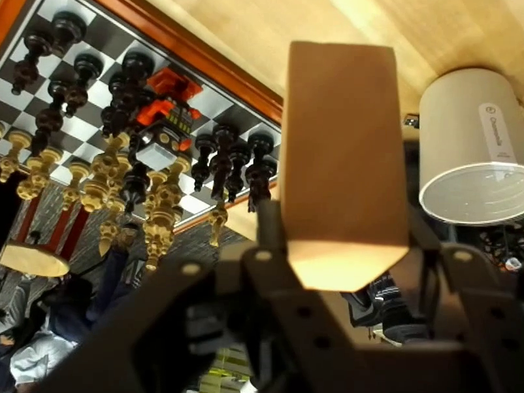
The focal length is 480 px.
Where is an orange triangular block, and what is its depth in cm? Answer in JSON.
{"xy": [345, 136], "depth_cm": 15.6}
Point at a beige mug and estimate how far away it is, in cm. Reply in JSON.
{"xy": [466, 112], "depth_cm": 42.1}
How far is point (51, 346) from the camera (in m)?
2.785
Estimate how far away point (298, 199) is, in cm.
14.8
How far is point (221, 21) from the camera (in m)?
0.437
